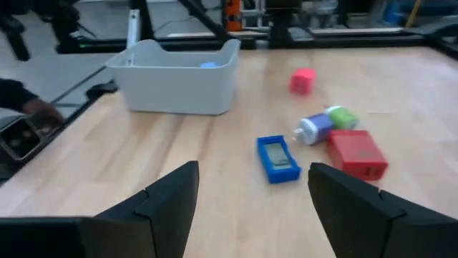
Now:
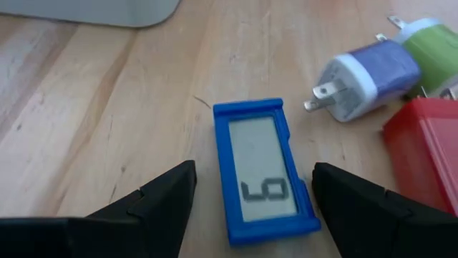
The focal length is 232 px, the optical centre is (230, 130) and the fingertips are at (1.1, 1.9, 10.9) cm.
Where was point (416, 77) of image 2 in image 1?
[333, 126]
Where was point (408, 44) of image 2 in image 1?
[330, 115]
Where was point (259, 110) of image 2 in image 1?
[275, 139]
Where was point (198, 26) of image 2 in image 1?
[243, 114]
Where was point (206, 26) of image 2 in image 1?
[246, 113]
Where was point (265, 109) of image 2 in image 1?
[277, 139]
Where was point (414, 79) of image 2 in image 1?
[332, 126]
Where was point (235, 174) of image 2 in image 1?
[269, 159]
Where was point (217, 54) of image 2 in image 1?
[254, 123]
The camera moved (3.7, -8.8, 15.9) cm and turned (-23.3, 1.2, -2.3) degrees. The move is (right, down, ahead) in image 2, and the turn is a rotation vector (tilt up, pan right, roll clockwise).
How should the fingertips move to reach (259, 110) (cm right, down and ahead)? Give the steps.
Same point in image 1: (275, 139)
Lens distortion: small
Corrected for the turn = (275, 139) rotated by (23.3, -1.2, 2.3) degrees = (274, 43)
Parallax in y = 43 - 110 = -67 px
Pixels from centre = 43 - 130 = -87 px
Depth = (focal length * move down - pixels from centre * move ahead) / parallax = (232 * (-8.8) - (-87) * 15.9) / (-67) = (-2041.6 - (-1383.3)) / (-67) = -658.3 / (-67) = 9.8 cm
Right of the camera = (x - centre x) * depth / focal length = (259 - 230) * 9.8 / 232 = 1.2 cm
Down from the camera = (y - centre y) * depth / focal length = (110 - 130) * 9.8 / 232 = -0.8 cm
From the fingertips = (right, down, depth) - fingertips = (1.2, -0.8, 9.8) - (1.1, 1.9, 10.9) = (0.1, -2.7, -1.1) cm
Between the fingers? no
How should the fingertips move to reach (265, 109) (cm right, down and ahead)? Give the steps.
Same point in image 1: (277, 139)
Lens distortion: small
Corrected for the turn = (277, 139) rotated by (23.3, -1.2, 2.3) degrees = (277, 43)
Parallax in y = 43 - 109 = -66 px
Pixels from centre = 43 - 130 = -87 px
Depth = (focal length * move down - pixels from centre * move ahead) / parallax = (232 * (-8.8) - (-87) * 15.9) / (-66) = (-2041.6 - (-1383.3)) / (-66) = -658.3 / (-66) = 10.0 cm
Right of the camera = (x - centre x) * depth / focal length = (265 - 230) * 10.0 / 232 = 1.5 cm
Down from the camera = (y - centre y) * depth / focal length = (109 - 130) * 10.0 / 232 = -0.9 cm
From the fingertips = (right, down, depth) - fingertips = (1.5, -0.9, 10.0) - (1.1, 1.9, 10.9) = (0.4, -2.8, -0.9) cm
Between the fingers? no
